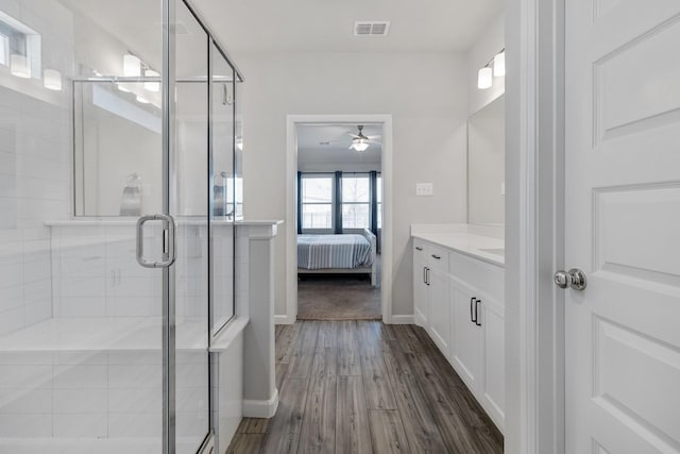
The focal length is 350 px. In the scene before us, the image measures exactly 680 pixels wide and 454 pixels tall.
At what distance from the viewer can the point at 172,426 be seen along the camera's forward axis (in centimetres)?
127

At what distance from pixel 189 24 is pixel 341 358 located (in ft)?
7.29

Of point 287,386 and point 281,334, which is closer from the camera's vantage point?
point 287,386

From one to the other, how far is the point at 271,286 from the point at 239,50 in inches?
100

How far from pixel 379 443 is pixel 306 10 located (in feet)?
9.62

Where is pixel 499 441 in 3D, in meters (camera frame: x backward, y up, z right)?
(-1.63, -1.00, 0.74)

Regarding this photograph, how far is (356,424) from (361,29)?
2929mm

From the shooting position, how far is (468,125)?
343 centimetres

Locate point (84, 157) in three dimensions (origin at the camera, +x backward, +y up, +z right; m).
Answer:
(-1.58, 0.31, -1.15)

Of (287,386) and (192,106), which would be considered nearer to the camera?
(192,106)

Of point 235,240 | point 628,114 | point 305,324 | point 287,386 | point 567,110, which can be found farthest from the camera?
point 305,324

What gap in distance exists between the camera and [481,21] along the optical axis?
2.90 meters

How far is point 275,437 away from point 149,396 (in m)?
0.64

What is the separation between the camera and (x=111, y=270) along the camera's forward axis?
1548 mm

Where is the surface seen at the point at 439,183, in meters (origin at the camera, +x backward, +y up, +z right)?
(-3.45, 0.43, 0.98)

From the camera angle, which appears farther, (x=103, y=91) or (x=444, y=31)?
(x=444, y=31)

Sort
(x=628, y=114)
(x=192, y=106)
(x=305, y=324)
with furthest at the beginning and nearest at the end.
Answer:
(x=305, y=324)
(x=192, y=106)
(x=628, y=114)

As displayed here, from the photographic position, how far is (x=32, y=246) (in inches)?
50.9

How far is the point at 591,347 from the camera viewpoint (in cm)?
94

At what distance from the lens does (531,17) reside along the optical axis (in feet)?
3.47

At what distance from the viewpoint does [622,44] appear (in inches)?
33.0

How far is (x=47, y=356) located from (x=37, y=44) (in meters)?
1.18

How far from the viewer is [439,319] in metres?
2.62
